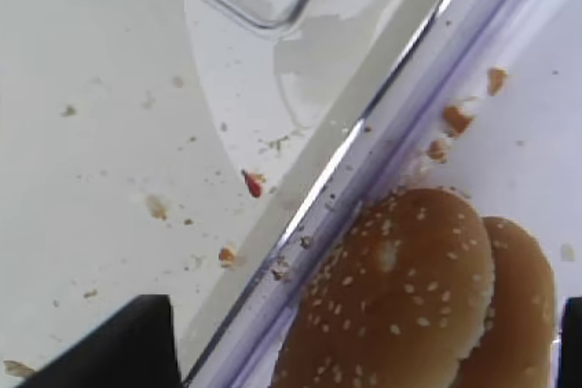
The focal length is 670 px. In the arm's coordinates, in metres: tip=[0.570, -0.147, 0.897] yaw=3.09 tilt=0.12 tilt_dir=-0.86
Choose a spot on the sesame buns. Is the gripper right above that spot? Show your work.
Sesame buns: pixel (413, 337)
Spot straight below the gripper: (388, 198)
Error right in the image ≈ 0.008 m
Error up in the image ≈ -0.020 m
Image right, in the arm's axes = (cos(yaw), sin(yaw)) = (cos(3.09), sin(3.09)) = (-0.999, 0.052)
Image up, in the arm's axes = (-sin(yaw), cos(yaw)) = (-0.052, -0.999)
Move = error right · image right + error up · image up = 0.008 · (-0.999, 0.052) + (-0.020) · (-0.052, -0.999) = (-0.007, 0.020) m
New position = tip + move = (0.570, -0.147) + (-0.007, 0.020) = (0.563, -0.127) m
Length of the move = √((-0.007)² + 0.020²) = 0.021 m
Lined up (within 0.02 m)? 0.021 ≥ 0.02, so no
